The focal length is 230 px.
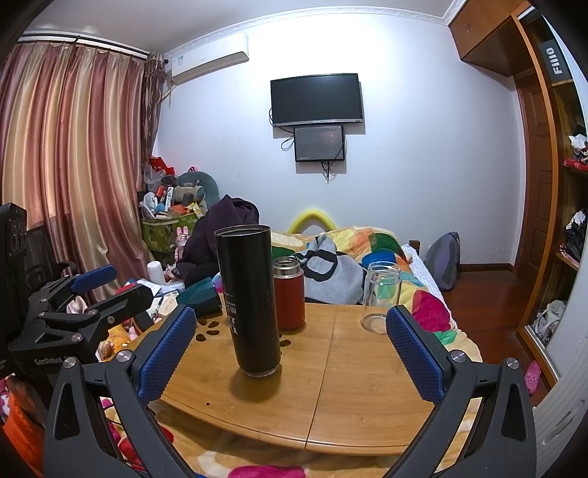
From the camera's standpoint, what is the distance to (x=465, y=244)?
1640 millimetres

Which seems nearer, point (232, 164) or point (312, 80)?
point (312, 80)

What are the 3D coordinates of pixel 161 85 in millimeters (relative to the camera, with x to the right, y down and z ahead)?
(-1403, -1743, 1736)

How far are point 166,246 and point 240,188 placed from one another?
0.859 meters

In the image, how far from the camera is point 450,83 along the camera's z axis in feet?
4.006

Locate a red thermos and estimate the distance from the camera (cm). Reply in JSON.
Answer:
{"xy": [289, 294], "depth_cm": 38.0}

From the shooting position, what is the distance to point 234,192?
204.0 centimetres

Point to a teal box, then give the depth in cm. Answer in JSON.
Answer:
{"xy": [200, 292], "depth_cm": 43.5}

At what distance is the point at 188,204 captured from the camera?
1874 millimetres

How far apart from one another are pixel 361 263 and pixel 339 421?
0.807m

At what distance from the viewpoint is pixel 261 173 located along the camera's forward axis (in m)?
1.924

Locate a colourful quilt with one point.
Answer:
(386,257)

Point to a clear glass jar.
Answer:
(380, 298)

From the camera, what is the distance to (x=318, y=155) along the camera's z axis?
169.9cm

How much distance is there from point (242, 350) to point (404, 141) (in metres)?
1.890

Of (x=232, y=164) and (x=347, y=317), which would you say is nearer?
(x=347, y=317)

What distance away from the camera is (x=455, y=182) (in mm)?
1515

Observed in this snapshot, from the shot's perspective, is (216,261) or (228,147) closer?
(216,261)

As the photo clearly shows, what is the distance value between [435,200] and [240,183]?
1.740 m

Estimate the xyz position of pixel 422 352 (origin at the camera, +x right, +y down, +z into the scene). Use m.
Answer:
(0.055, 0.044, 0.073)

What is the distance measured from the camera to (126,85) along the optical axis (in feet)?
4.392
